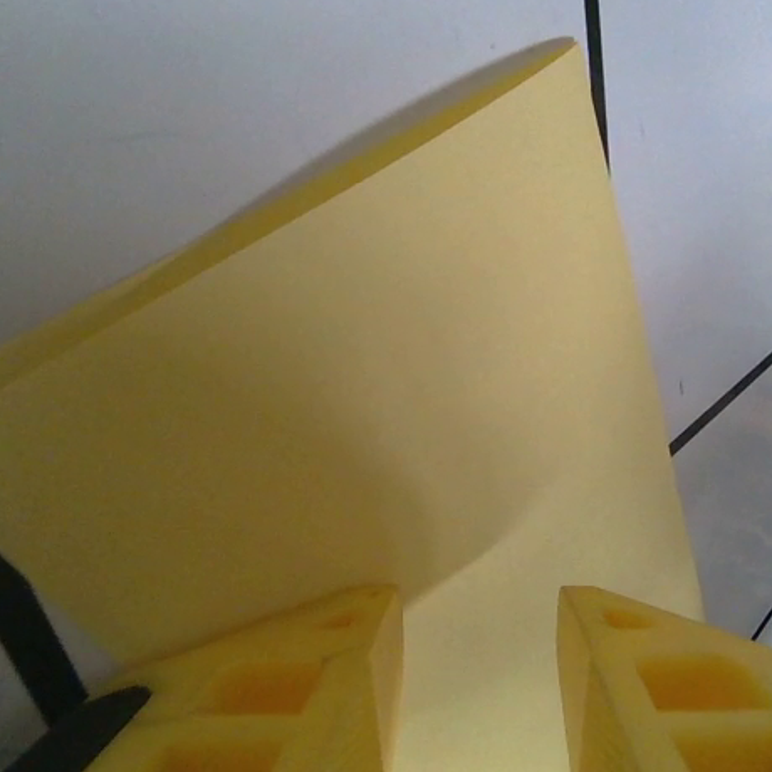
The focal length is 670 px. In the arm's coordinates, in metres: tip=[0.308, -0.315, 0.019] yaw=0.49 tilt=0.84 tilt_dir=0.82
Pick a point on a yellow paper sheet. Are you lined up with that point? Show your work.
Yellow paper sheet: pixel (390, 383)
Where the gripper would land, going straight down: (437, 595)
Offset right in the image ~ -0.007 m
Offset up in the image ~ 0.033 m
Image right, in the arm's axes = (cos(yaw), sin(yaw)) = (cos(0.49), sin(0.49)) = (0.882, 0.471)
Image up, in the arm's axes = (-sin(yaw), cos(yaw)) = (-0.471, 0.882)
Move = offset right * image right + offset up * image up = -0.007 * (0.882, 0.471) + 0.033 * (-0.471, 0.882) = (-0.022, 0.026) m
Target = tip + move = (0.308, -0.315) + (-0.022, 0.026) = (0.286, -0.289) m
Length of the move = sqrt((-0.022)**2 + 0.026**2) = 0.034 m
Lined up (within 0.02 m)? 0.034 >= 0.02, so no
